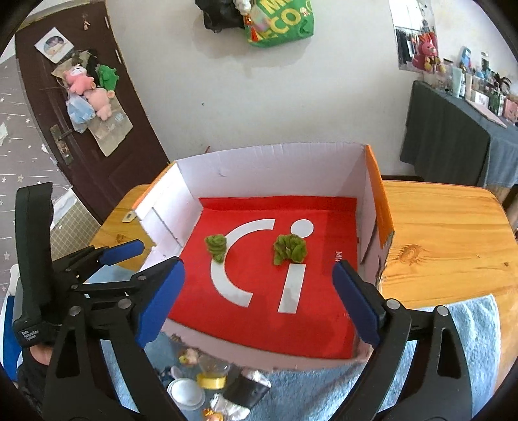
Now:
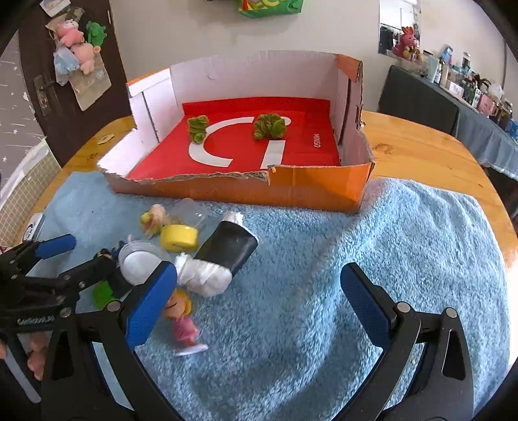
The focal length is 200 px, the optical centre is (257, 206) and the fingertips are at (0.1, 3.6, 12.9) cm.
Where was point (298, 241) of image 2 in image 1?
[302, 385]
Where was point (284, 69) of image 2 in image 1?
[303, 166]
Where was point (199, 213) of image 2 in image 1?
[225, 365]
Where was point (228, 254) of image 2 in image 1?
[247, 399]
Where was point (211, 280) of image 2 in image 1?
[235, 414]
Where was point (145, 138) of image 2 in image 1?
[166, 251]
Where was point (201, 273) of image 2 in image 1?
[228, 410]
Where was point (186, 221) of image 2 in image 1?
[215, 370]
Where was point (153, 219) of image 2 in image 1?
[189, 362]
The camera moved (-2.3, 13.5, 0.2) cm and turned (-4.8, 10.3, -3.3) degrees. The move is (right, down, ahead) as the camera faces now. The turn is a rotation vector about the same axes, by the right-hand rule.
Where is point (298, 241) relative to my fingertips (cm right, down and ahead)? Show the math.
Match in image 1: (302, 385)
Lens distortion: too large to triangulate
Depth by eye ≈ 14.6 cm
Right of the camera = (x - centre x) · depth / focal length = (298 - 257) · 14.6 / 200 = 3.0 cm
Down from the camera = (y - centre y) · depth / focal length = (241 - 206) · 14.6 / 200 = 2.6 cm
Offset = (right, down, depth) - fingertips = (3.0, 2.6, 14.6) - (0.1, 3.6, 12.9) = (2.9, -1.0, 1.7) cm
Between the fingers? no
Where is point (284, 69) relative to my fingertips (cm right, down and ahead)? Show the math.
Match in image 1: (303, 166)
Lens distortion: too large to triangulate
Depth by eye ≈ 24.4 cm
Right of the camera ≈ 4.0 cm
Down from the camera ≈ -20.4 cm
Offset = (right, down, depth) - fingertips = (4.0, -20.4, 24.4) - (0.1, 3.6, 12.9) = (3.9, -24.0, 11.5) cm
Between the fingers? no
